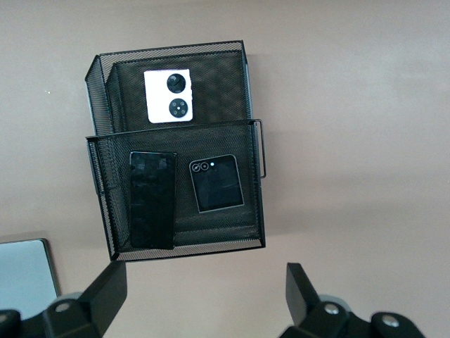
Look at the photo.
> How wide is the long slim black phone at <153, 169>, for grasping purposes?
Approximately 6.8 cm
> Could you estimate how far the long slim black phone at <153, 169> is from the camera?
Approximately 41.1 cm
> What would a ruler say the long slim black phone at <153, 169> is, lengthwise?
Approximately 15.3 cm
